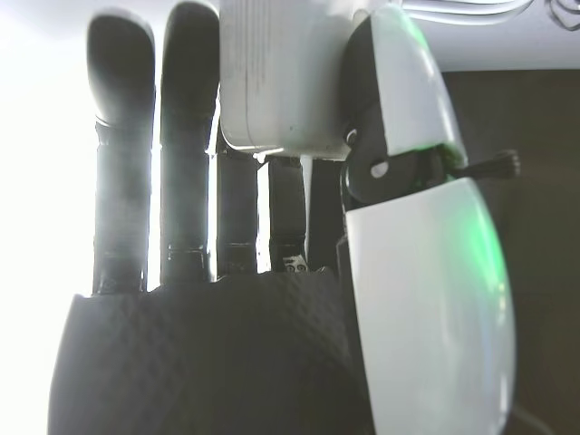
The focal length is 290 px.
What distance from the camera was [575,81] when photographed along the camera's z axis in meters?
0.481

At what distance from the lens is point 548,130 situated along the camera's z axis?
52.5 centimetres

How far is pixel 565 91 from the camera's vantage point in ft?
1.616

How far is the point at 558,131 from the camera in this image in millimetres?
518

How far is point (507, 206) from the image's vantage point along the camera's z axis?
0.596 m

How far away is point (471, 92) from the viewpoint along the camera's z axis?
556 mm

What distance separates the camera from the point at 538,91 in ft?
1.673

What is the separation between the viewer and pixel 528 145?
548mm

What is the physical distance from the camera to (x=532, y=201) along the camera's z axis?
1.891 ft
